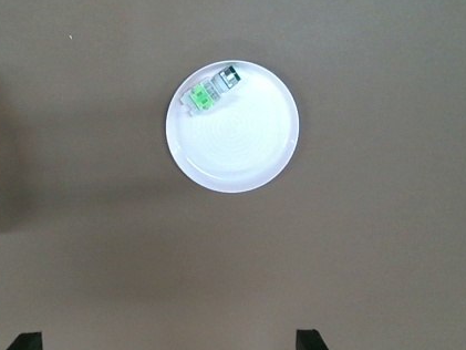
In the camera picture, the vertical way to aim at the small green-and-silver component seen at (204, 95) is up.
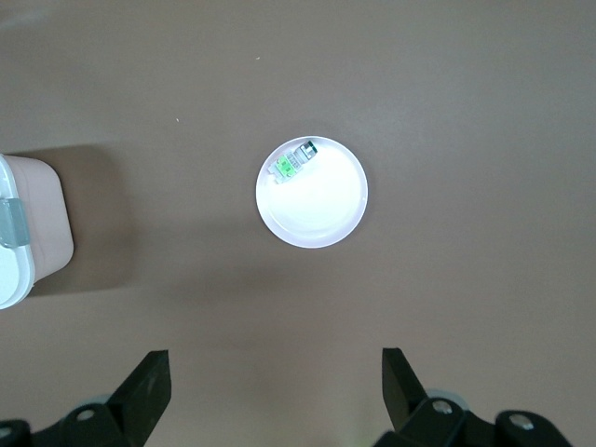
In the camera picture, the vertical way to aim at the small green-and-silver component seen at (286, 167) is up.
